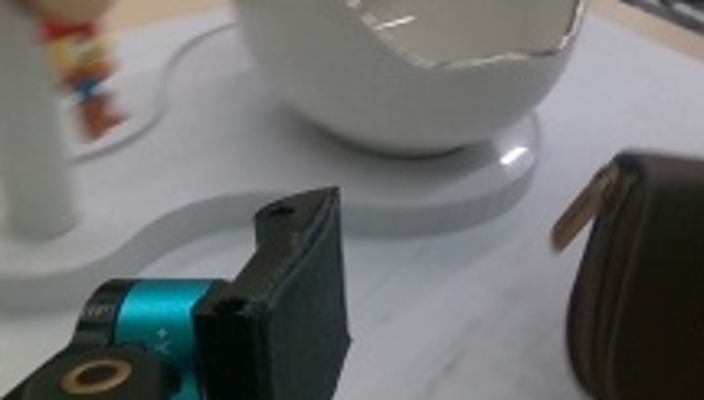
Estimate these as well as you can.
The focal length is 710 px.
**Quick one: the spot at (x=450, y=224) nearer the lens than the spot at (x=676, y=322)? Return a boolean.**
false

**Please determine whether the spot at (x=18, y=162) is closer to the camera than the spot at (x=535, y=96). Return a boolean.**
true

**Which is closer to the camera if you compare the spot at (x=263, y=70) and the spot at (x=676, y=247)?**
the spot at (x=676, y=247)

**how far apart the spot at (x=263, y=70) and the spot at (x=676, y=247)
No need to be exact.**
166 mm

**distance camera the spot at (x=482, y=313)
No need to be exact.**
244 mm

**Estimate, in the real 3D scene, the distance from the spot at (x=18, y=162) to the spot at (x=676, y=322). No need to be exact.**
188 mm

